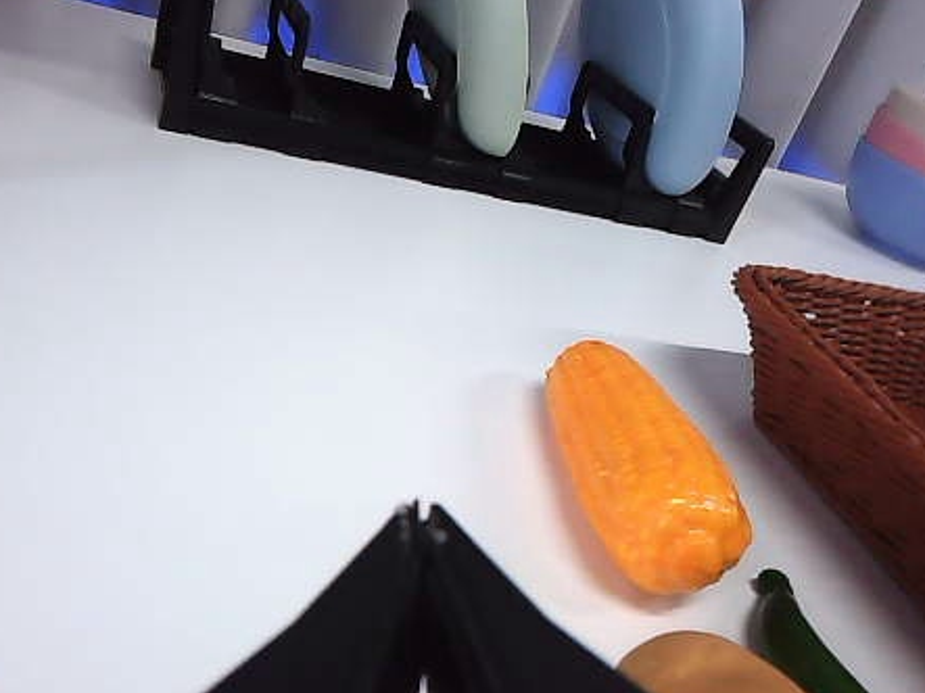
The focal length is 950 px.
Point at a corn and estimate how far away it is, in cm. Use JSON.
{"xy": [658, 495], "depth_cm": 29.9}
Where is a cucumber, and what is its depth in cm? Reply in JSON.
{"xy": [784, 635], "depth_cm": 30.9}
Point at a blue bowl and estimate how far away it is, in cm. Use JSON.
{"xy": [921, 220], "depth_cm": 76.8}
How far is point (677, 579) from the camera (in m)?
0.298
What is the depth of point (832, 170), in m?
0.998
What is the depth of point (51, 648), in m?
0.234
